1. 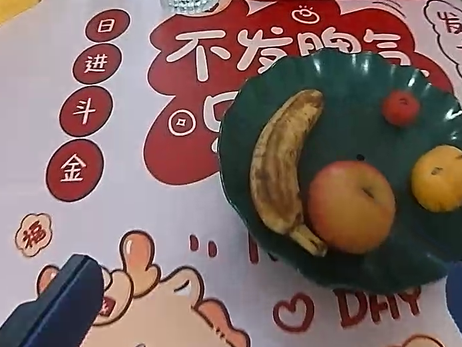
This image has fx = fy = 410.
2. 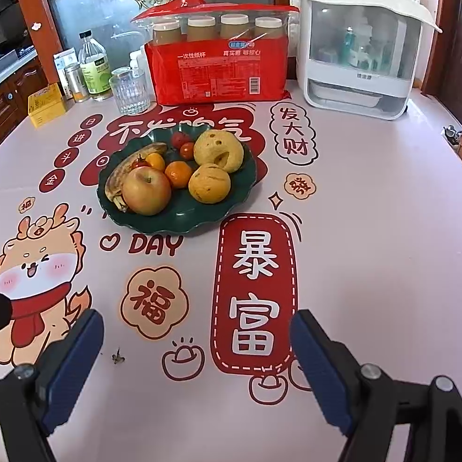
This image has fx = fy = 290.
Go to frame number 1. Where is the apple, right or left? right
